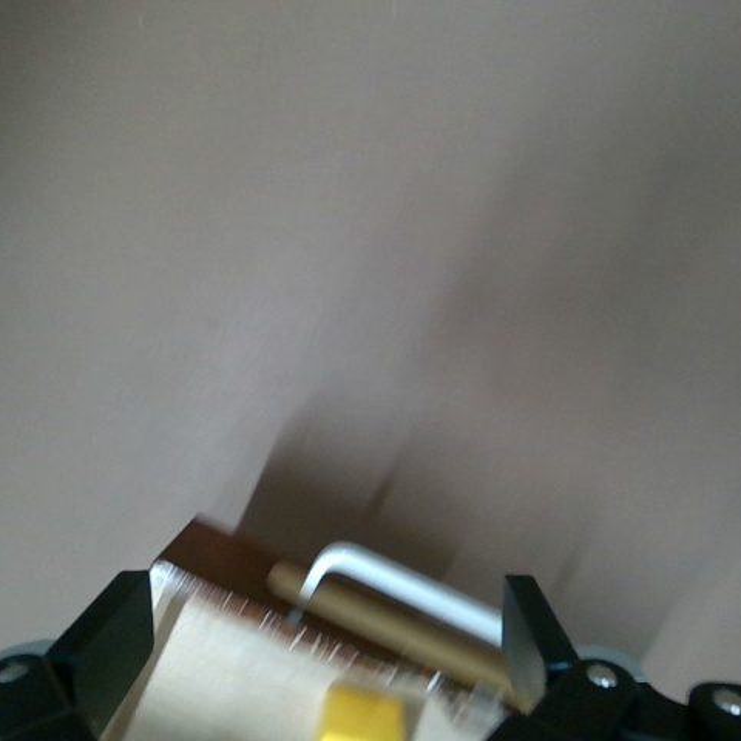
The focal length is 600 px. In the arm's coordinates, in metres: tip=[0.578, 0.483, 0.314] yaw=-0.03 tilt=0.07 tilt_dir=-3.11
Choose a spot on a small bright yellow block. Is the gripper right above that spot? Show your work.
Small bright yellow block: at (357, 713)
Spot straight below the gripper: (384, 399)
Gap right in the image ≈ -0.013 m
Gap up in the image ≈ -0.178 m
Image right, in the arm's axes = (cos(yaw), sin(yaw)) = (cos(-0.03), sin(-0.03)) = (1.000, -0.030)
Image up, in the arm's axes = (-sin(yaw), cos(yaw)) = (0.030, 1.000)
Move = gap right × image right + gap up × image up = -0.013 × (1.000, -0.030) + (-0.178) × (0.030, 1.000) = (-0.018, -0.178) m
Target = tip + move = (0.578, 0.483) + (-0.018, -0.178) = (0.560, 0.305) m
Length of the move = √((-0.018)² + (-0.178)²) = 0.179 m
Lined up (within 0.02 m)? 0.179 ≥ 0.02, so no
